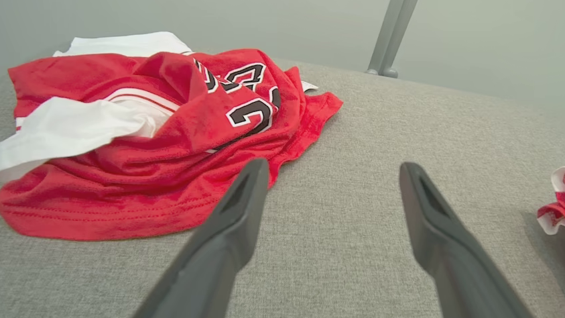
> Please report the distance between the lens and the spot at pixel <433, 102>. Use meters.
0.397 m
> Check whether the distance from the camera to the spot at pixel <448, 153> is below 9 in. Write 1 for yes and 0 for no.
0
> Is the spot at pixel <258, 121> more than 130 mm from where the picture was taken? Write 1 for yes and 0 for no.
1
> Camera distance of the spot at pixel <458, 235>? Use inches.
2.7 in
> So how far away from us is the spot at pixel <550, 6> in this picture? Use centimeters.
65.6 cm
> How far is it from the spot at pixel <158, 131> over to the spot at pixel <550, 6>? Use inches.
34.6 in
